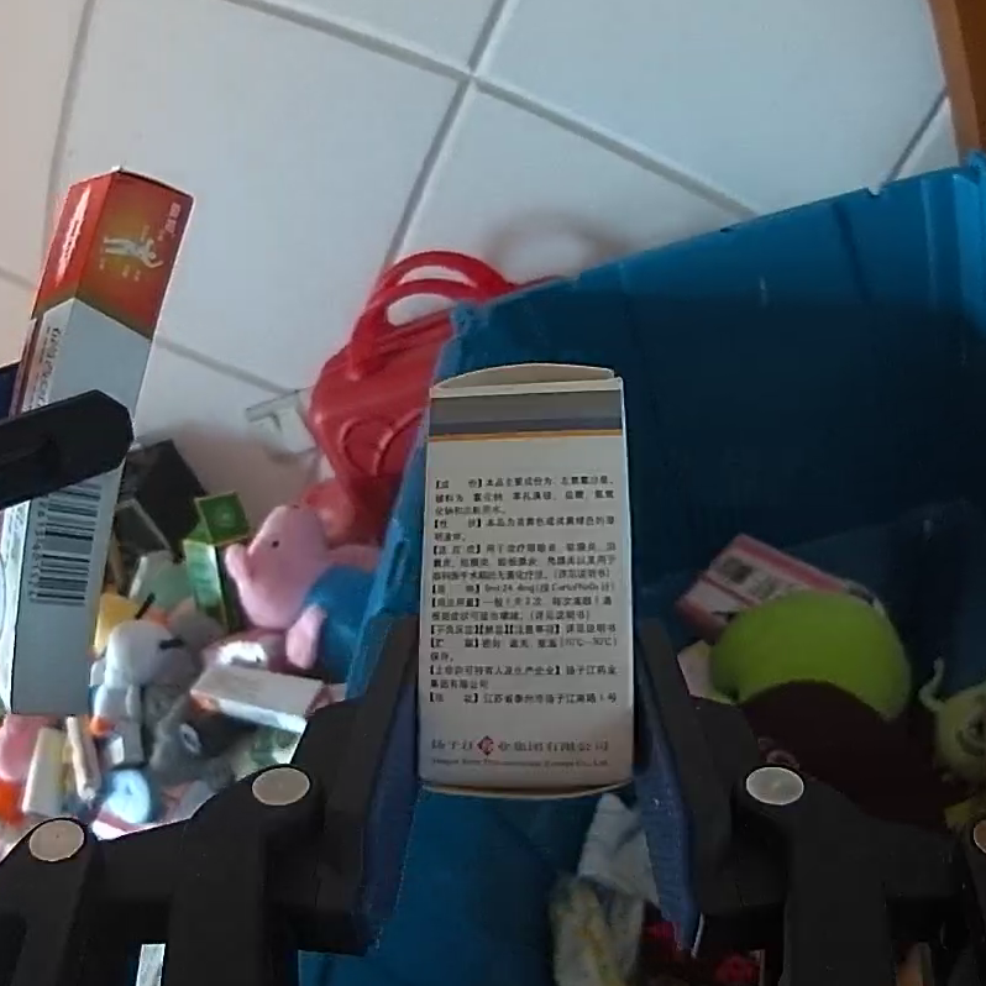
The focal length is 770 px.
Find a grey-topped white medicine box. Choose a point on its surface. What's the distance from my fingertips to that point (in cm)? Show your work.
Where the fingertips would meet: pixel (533, 654), depth: about 12.9 cm
Grey-topped white medicine box: pixel (528, 587), depth: about 10.7 cm
Forward = object depth - fingertip depth = 10.7 - 12.9 = -2.2 cm
Right of the fingertips: about -0.1 cm
Down from the fingertips: about -1.6 cm
Total distance = sqrt(forward^2 + right^2 + down^2) = sqrt((-2.2)^2 + (-0.1)^2 + (-1.6)^2) = 2.7 cm
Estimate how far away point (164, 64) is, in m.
0.654
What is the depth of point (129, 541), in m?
0.884
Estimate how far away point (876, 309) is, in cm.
51.9
